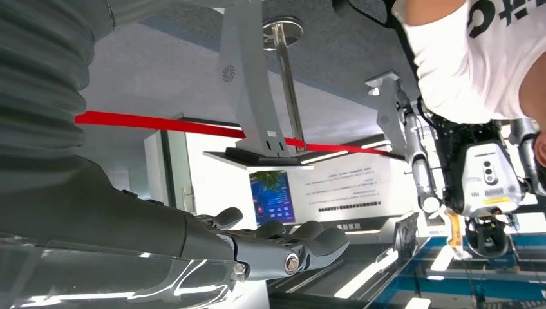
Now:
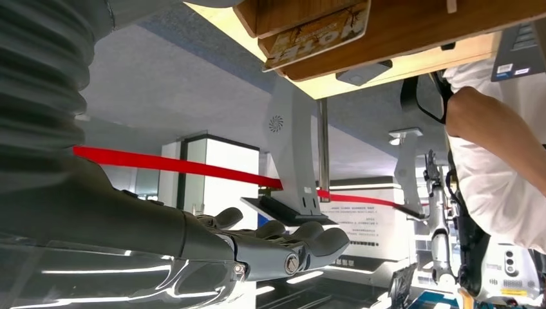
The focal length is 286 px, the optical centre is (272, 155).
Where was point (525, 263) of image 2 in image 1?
[503, 169]
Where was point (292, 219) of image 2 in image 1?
[256, 161]
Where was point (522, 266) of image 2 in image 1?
[501, 173]
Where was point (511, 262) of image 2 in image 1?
[490, 171]
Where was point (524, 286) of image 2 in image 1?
[505, 192]
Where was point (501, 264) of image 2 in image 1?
[481, 176]
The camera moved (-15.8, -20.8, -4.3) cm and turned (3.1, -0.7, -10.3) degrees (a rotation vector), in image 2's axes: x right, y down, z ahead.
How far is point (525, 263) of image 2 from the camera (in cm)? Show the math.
In image 1: (503, 169)
Lens distortion: small
With the camera's turn undone = (503, 169) rotated by (-3.1, 0.7, 10.3) degrees = (503, 227)
Shift in y = 227 - 263 = -36 px
Pixels from centre = 227 - 155 = 72 px
Depth = (focal length * move down - pixels from centre * move ahead) / shift = (286 * (-20.8) - 72 * (-4.3)) / (-36) = (-5948.8 - (-309.6)) / (-36) = -5639.2 / (-36) = 156.6 cm
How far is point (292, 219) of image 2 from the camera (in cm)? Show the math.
In image 1: (256, 161)
Lens distortion: small
With the camera's turn undone = (256, 161) rotated by (-3.1, 0.7, 10.3) degrees = (257, 174)
Shift in y = 174 - 219 = -45 px
Pixels from centre = 174 - 155 = 19 px
Depth = (focal length * move down - pixels from centre * move ahead) / shift = (286 * (-20.8) - 19 * (-4.3)) / (-45) = (-5948.8 - (-81.7)) / (-45) = -5867.1 / (-45) = 130.4 cm
